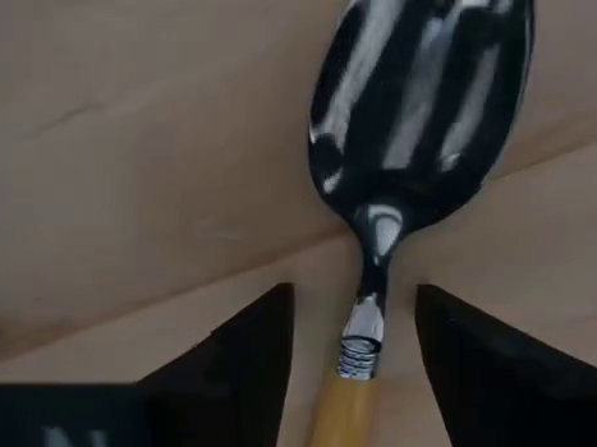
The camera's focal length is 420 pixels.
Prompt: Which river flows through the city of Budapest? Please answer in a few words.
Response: The Danube River

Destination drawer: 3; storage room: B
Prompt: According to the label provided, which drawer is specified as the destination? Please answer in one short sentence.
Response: The destination drawer is 3.

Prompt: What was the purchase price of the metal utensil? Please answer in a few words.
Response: The photo cannot show that

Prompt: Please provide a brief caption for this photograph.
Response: A metal utensil with a wooden handle

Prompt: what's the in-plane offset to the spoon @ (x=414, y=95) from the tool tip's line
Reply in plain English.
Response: The in-plane displacement between the gripper axis and the spoon @ (x=414, y=95) amounts to 0.01 m right and 0.05 m up.

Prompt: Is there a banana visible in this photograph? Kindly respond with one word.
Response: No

